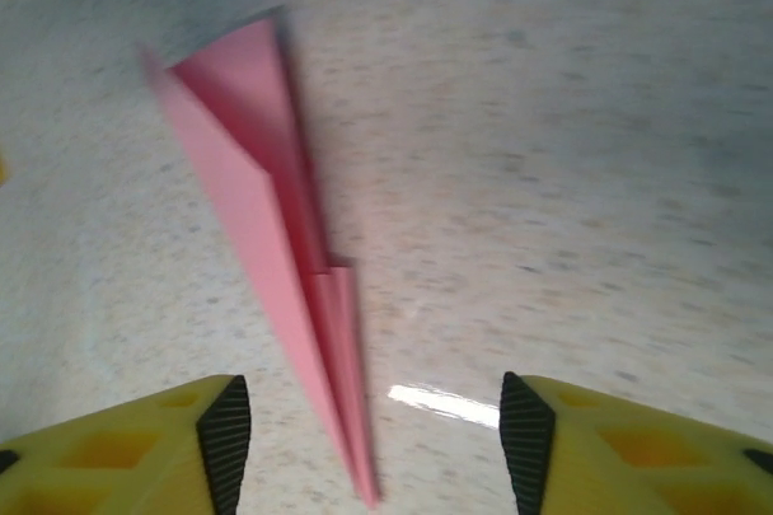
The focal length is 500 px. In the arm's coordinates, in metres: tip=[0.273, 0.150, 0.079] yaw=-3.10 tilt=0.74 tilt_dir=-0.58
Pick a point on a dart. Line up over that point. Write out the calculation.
Dart: pixel (271, 249)
Spot straight below the gripper: (517, 315)
Offset right in the picture ≈ -0.096 m
Offset up in the picture ≈ 0.015 m
Picture right, in the arm's axes = (cos(yaw), sin(yaw)) = (cos(-3.10), sin(-3.10)) = (-0.999, -0.042)
Picture up, in the arm's axes = (-sin(yaw), cos(yaw)) = (0.042, -0.999)
Move = offset right × picture right + offset up × picture up = -0.096 × (-0.999, -0.042) + 0.015 × (0.042, -0.999) = (0.097, -0.011) m
Goal = tip + move = (0.273, 0.150) + (0.097, -0.011) = (0.370, 0.139) m
Length of the move = √(0.097² + (-0.011)²) = 0.098 m
Lined up before moving (within 0.02 m)? 0.098 ≥ 0.02, so no
